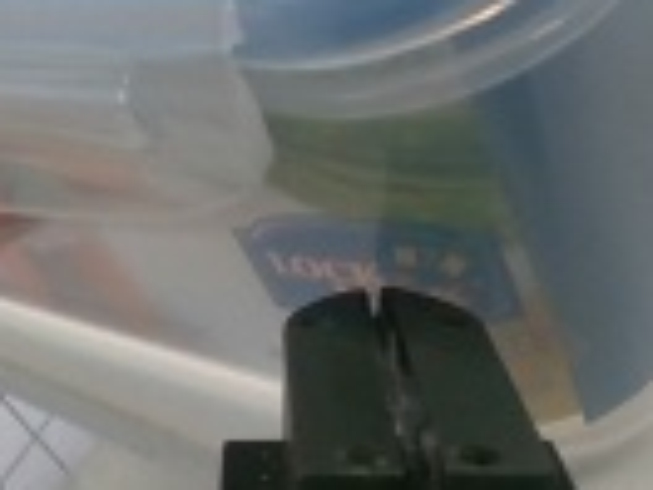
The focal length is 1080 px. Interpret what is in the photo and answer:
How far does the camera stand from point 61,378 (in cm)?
17.1

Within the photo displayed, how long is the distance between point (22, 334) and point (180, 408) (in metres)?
0.043

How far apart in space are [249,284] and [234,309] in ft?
0.043

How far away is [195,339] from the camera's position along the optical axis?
0.478 ft

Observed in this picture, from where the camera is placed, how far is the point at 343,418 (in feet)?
0.276

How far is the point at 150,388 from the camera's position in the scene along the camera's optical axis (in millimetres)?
159

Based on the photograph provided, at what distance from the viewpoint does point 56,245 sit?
145 millimetres

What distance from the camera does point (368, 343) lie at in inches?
3.74

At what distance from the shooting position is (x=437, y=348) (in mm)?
92

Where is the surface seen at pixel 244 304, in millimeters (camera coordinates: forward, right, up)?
(119, -9, -7)

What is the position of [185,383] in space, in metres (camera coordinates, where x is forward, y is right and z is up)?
(0.155, -0.021, -0.020)

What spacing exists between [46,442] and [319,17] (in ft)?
1.375

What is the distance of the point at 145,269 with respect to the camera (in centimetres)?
12.9

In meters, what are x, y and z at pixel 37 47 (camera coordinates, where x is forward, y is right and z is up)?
(0.104, -0.028, 0.019)

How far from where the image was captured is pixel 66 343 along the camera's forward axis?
0.173 metres
